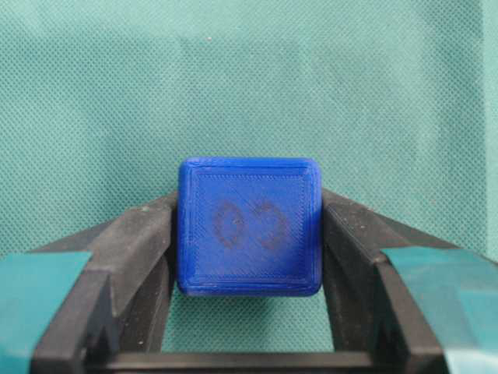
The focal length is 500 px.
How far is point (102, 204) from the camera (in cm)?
16.6
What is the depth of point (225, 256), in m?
0.13
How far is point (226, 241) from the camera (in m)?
0.13
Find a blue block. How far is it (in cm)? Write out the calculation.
Pixel: (250, 241)
Edge pixels: (178, 226), (320, 226)
Size in pixels = 320 − 178 = 142 px
True size ≈ 3.8 cm
Distance from the camera = focal length × true size / size in pixels = 500 × 3.8 / 142 = 13.4 cm
